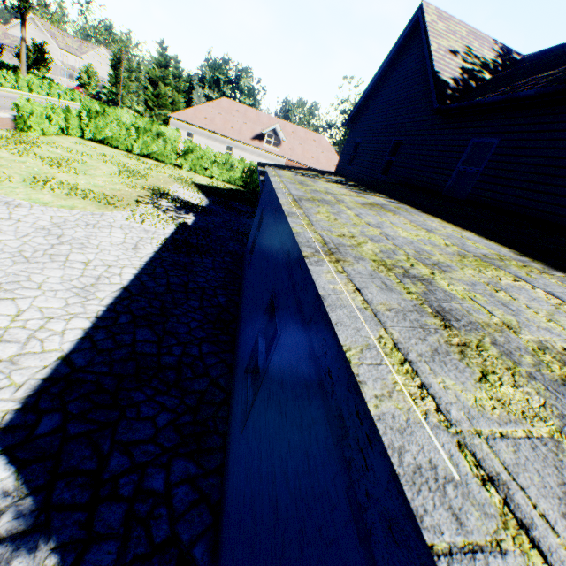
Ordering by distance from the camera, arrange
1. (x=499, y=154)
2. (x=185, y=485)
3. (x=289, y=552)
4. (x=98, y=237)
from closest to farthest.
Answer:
(x=289, y=552), (x=185, y=485), (x=499, y=154), (x=98, y=237)

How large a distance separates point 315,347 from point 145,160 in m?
25.8

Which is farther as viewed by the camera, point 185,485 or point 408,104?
point 408,104

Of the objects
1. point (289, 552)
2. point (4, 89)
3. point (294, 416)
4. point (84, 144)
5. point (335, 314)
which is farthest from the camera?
point (4, 89)

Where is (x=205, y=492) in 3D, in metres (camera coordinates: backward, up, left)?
(-3.65, -2.70, 1.00)

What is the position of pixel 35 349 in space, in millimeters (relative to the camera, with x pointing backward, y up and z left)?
(-4668, -1101, 4077)

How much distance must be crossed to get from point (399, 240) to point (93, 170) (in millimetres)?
17784

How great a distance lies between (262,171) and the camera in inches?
520

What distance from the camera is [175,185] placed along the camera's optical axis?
1841 centimetres

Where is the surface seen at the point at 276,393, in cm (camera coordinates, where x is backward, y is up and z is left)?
(-249, -97, 6)

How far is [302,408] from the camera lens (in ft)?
6.10

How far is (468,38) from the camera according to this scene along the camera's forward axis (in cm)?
1180

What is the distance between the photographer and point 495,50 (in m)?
12.2

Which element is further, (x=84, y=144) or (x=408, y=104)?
(x=84, y=144)

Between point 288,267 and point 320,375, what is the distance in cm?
168

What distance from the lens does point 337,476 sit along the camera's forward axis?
1282 mm

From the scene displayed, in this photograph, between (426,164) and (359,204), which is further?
(426,164)

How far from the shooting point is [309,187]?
6.00 metres

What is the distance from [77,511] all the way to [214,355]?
3080mm

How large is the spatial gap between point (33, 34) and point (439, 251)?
336 ft

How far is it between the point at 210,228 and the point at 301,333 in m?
11.7

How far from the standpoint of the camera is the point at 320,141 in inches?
1618

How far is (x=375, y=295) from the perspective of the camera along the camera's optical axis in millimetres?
1688
